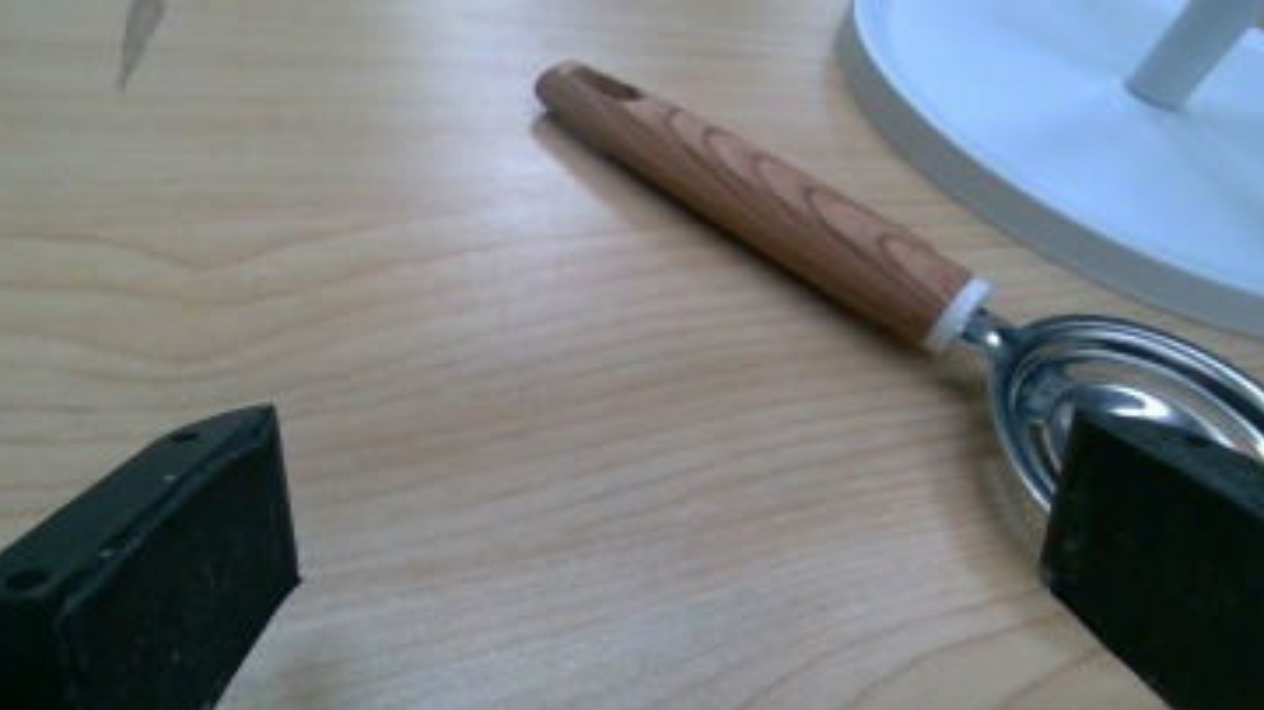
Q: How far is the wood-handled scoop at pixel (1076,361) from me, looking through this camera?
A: Depth: 16 centimeters.
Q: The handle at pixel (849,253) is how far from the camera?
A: About 16 centimeters.
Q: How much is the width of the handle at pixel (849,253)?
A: Best guess: 2 centimeters.
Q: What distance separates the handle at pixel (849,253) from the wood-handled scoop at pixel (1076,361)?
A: 5 centimeters
